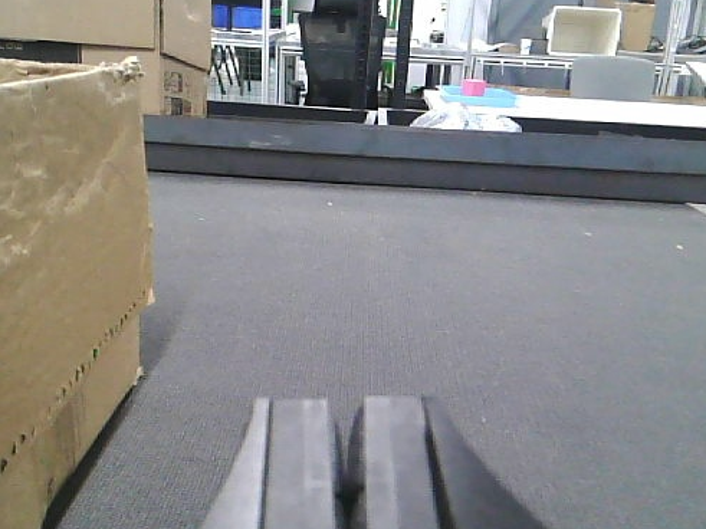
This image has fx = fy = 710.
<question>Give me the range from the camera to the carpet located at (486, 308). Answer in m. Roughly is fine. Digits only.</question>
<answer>0.60</answer>
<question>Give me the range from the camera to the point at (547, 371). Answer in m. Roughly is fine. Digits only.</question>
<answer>0.50</answer>
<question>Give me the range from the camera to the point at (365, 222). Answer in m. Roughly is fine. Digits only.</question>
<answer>0.82</answer>
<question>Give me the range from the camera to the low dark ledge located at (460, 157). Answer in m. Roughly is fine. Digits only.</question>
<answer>1.06</answer>
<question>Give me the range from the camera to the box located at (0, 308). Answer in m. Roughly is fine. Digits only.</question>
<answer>0.26</answer>
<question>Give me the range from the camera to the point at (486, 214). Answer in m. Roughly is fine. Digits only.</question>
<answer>0.88</answer>
